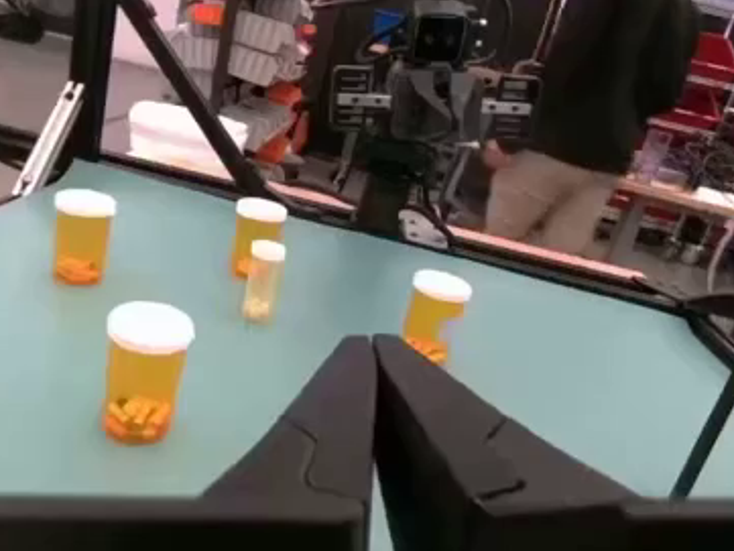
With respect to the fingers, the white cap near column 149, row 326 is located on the left.
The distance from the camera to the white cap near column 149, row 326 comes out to 34.5 cm.
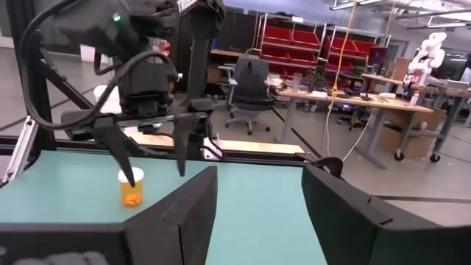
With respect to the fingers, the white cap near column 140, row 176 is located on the left.
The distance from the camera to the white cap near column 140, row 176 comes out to 46.4 cm.
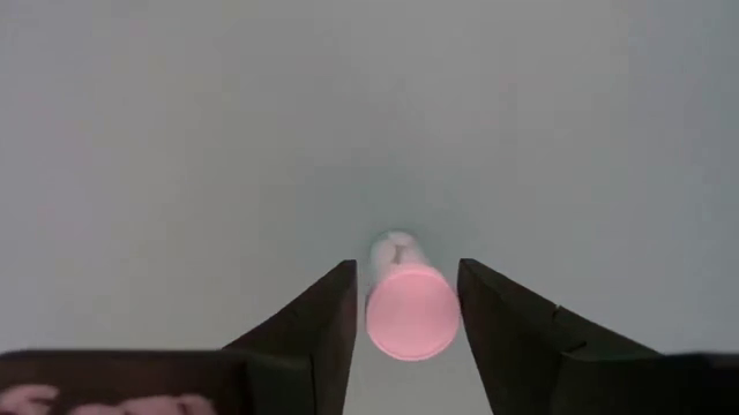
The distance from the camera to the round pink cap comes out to 9.7 cm.
